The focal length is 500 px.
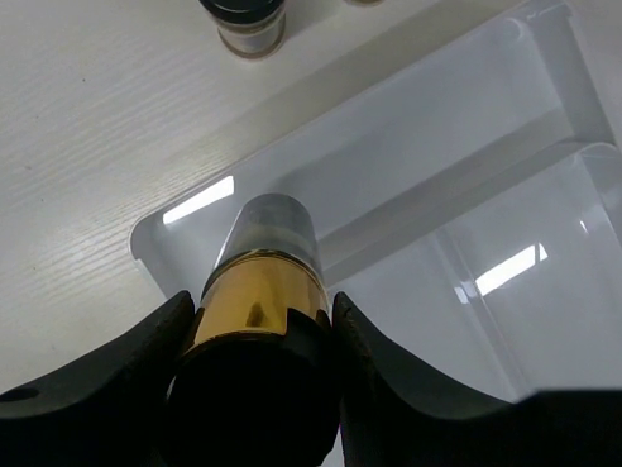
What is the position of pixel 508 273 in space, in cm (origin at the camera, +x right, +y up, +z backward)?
(12.8, -2.6, -32.9)

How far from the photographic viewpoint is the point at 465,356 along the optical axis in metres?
0.337

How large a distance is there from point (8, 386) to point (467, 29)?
0.376 m

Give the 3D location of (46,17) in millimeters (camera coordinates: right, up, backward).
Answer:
(-157, 128, -285)

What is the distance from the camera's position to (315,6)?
29.5 centimetres

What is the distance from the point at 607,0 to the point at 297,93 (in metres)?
0.192

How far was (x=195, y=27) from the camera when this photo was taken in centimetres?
29.2

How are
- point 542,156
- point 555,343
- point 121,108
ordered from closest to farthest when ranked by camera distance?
point 121,108 < point 542,156 < point 555,343

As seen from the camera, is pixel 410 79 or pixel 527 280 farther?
pixel 527 280

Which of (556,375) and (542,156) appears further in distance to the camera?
(556,375)

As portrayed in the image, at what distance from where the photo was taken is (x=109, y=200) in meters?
0.306

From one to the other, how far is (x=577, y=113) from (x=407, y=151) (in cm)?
10.5

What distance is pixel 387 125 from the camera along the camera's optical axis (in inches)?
12.13

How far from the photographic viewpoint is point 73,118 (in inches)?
11.64

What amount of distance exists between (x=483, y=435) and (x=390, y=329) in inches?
11.47

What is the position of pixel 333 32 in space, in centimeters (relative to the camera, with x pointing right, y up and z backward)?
(1.3, 12.0, -29.8)

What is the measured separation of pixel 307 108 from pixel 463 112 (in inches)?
3.74

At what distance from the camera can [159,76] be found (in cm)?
29.5

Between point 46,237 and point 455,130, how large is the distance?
266 mm

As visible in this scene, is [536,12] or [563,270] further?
[563,270]

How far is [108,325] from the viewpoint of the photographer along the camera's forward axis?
1.049ft

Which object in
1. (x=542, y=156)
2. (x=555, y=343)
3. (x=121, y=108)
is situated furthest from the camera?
(x=555, y=343)

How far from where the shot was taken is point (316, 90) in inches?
11.95
